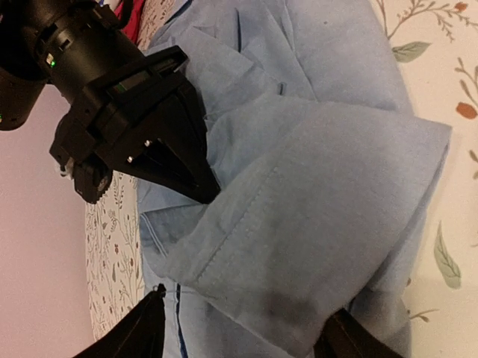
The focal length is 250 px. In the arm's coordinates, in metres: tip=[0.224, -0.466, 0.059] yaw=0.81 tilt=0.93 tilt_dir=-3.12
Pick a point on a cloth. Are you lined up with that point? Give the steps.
Cloth: pixel (326, 164)
Spot straight below the gripper: (265, 294)
Offset right in the picture ≈ 0.025 m
Offset up in the picture ≈ 0.058 m
Picture right, in the arm's axes = (cos(yaw), sin(yaw)) = (cos(0.81), sin(0.81)) = (0.689, 0.724)
Picture up, in the arm's axes = (-sin(yaw), cos(yaw)) = (-0.724, 0.689)
Move = offset right · picture right + offset up · picture up = 0.025 · (0.689, 0.724) + 0.058 · (-0.724, 0.689) = (-0.025, 0.058) m
New position = tip + move = (0.224, -0.466) + (-0.025, 0.058) = (0.199, -0.408) m
Length of the move = √((-0.025)² + 0.058²) = 0.063 m
Lined up (within 0.02 m)? 0.063 ≥ 0.02, so no
